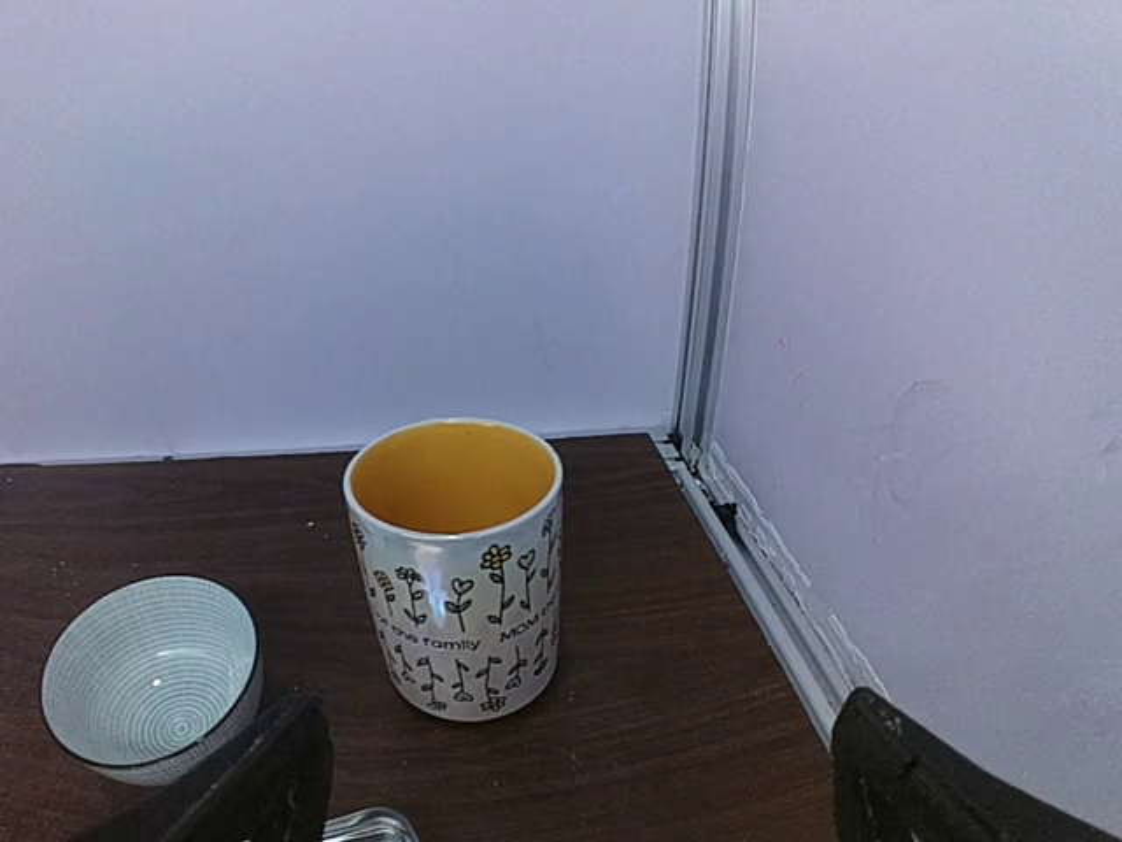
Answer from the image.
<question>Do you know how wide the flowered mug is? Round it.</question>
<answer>0.08 meters.</answer>
